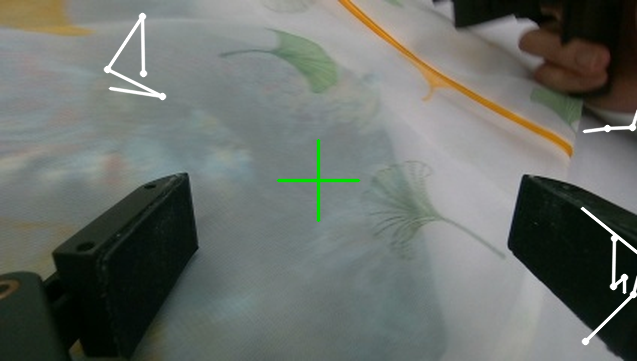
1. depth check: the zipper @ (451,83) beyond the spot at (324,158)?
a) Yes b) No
a)
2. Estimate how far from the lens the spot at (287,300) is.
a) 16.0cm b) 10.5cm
b)
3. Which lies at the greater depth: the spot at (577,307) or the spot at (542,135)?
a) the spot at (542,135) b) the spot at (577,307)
a)
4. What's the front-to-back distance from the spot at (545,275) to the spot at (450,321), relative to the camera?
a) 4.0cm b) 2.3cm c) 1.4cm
a)
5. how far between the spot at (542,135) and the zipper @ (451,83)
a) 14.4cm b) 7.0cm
b)
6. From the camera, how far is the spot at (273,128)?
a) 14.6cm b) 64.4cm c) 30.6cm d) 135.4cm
a)
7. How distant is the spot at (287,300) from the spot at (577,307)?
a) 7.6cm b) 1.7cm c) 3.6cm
a)
